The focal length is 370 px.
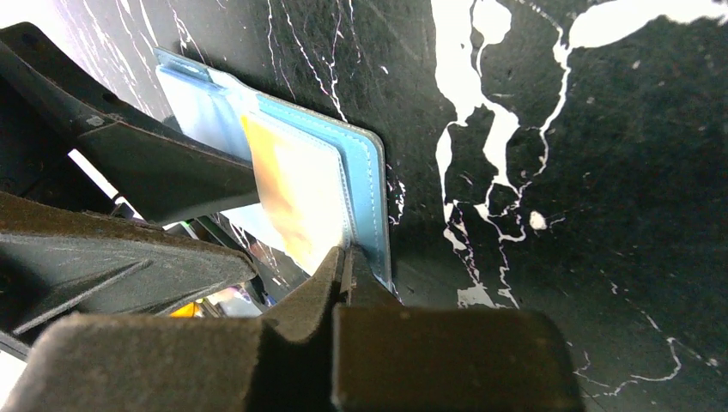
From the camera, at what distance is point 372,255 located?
0.467 feet

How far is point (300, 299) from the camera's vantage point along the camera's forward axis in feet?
0.29

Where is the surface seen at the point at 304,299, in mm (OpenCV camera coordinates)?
(-14, 21, 88)

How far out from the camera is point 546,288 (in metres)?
0.09

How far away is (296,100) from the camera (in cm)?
13.0

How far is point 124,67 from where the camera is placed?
288 millimetres

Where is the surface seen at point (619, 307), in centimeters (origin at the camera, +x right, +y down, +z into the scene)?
(5.5, 2.1, 7.9)

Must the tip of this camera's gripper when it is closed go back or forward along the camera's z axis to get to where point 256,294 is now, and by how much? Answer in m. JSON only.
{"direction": "forward", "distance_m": 0.201}

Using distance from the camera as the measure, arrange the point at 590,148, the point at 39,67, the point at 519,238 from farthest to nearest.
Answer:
the point at 39,67, the point at 519,238, the point at 590,148

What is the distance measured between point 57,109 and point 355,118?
0.13 meters

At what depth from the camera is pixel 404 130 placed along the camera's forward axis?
9.9 cm

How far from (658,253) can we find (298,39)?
0.10 m

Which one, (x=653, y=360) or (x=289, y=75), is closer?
(x=653, y=360)

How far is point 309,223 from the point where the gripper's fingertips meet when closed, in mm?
21

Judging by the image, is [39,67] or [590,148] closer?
[590,148]

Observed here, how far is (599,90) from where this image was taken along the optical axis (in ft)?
0.20

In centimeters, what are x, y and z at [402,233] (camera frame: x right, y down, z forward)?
(1.3, 0.8, 12.6)

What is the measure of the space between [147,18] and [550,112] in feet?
0.70

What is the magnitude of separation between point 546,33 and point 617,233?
0.04 metres

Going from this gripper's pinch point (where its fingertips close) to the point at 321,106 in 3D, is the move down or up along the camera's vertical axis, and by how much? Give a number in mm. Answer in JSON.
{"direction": "up", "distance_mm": 51}

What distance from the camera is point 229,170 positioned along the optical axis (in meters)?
0.17

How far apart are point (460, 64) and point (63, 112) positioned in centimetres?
16.7

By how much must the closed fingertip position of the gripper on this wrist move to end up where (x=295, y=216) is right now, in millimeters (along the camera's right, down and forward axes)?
(-22, -15, 15)

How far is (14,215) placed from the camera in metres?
0.11

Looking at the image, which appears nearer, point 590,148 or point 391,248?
point 590,148

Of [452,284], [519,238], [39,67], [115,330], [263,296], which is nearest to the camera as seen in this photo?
[115,330]

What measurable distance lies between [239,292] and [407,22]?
0.36 m
